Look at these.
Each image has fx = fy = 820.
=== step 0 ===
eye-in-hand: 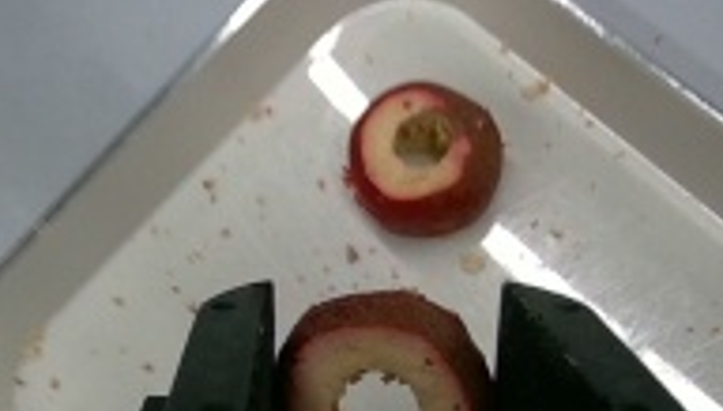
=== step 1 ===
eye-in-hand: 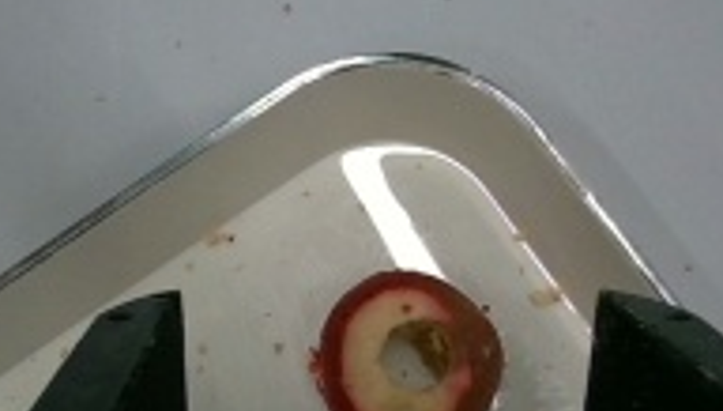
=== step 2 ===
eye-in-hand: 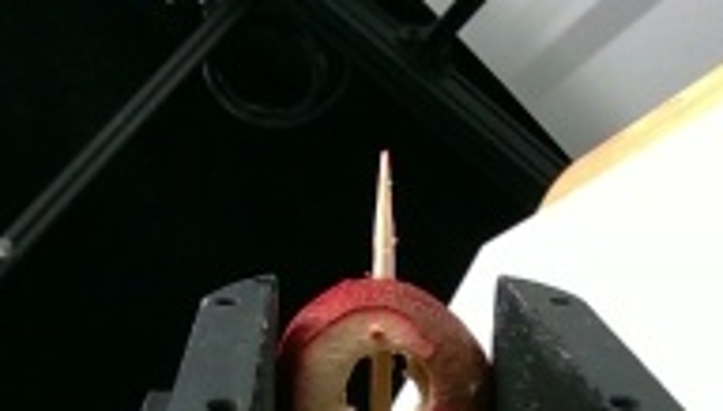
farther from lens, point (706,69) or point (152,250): point (706,69)
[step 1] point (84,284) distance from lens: 14 centimeters
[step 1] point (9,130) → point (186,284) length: 5 centimeters
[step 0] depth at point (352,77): 18 centimeters
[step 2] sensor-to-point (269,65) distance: 149 centimeters
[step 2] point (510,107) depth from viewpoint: 155 centimeters
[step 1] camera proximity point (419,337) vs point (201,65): point (419,337)
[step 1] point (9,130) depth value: 16 centimeters
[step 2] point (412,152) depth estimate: 154 centimeters
